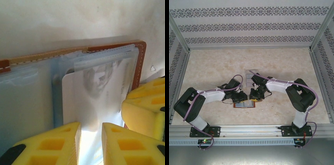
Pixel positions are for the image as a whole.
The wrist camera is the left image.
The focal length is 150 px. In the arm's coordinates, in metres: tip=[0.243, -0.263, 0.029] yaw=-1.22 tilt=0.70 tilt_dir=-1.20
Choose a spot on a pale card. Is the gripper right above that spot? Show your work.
Pale card: pixel (92, 92)
Spot straight below the gripper: (86, 125)
Gap right in the image ≈ 0.005 m
Gap up in the image ≈ 0.023 m
Image right, in the arm's axes = (cos(yaw), sin(yaw)) = (cos(-1.22), sin(-1.22)) = (0.344, -0.939)
Image up, in the arm's axes = (-sin(yaw), cos(yaw)) = (0.939, 0.344)
Move = gap right × image right + gap up × image up = 0.005 × (0.344, -0.939) + 0.023 × (0.939, 0.344) = (0.023, 0.003) m
New position = tip + move = (0.243, -0.263) + (0.023, 0.003) = (0.266, -0.260) m
Length of the move = √(0.023² + 0.003²) = 0.023 m
Lined up (within 0.02 m)? 0.023 ≥ 0.02, so no
